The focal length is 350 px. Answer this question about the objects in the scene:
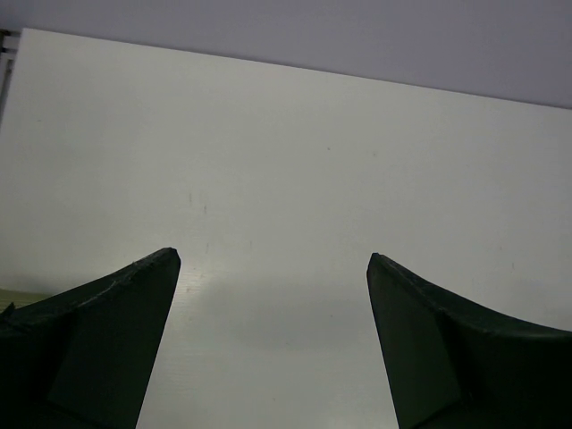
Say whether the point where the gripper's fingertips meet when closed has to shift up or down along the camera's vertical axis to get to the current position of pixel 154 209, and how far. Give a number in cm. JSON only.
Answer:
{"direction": "up", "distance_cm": 2.9}

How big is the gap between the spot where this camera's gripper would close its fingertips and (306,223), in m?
0.40

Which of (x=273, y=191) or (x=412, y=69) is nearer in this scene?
(x=273, y=191)

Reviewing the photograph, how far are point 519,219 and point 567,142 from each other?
0.686ft

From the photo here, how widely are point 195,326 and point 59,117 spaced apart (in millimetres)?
361

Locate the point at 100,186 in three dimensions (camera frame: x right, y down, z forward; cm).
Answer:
(-26.4, -4.5, 49.7)

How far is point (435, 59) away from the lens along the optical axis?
0.57m

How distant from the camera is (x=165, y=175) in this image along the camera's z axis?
0.52 m

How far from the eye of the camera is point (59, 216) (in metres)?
0.48

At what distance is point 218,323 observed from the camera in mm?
492

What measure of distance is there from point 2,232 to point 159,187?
209mm

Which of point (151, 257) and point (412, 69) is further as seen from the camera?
point (412, 69)

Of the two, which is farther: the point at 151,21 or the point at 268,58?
the point at 268,58

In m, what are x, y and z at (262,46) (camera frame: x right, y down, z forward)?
(-0.037, -0.271, 0.550)

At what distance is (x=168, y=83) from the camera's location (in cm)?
54.8

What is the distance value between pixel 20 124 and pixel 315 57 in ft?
1.49

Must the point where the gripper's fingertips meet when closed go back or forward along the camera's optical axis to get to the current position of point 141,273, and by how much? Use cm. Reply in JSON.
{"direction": "back", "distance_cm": 3.5}

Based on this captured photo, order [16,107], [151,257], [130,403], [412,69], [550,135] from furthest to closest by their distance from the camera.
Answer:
1. [550,135]
2. [412,69]
3. [16,107]
4. [151,257]
5. [130,403]

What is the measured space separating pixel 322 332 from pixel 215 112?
37.6 centimetres

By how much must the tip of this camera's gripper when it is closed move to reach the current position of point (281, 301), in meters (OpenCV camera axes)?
(0.000, 0.106, 0.367)

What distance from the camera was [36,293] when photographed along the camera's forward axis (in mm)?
453

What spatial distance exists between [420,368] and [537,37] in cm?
62.4

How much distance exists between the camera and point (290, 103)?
58.1cm

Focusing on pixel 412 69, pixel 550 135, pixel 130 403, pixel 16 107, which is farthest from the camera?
pixel 550 135

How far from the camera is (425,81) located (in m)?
0.63

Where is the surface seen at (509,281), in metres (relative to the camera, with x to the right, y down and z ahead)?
(0.386, 0.110, 0.599)

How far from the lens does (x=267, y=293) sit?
0.51 meters
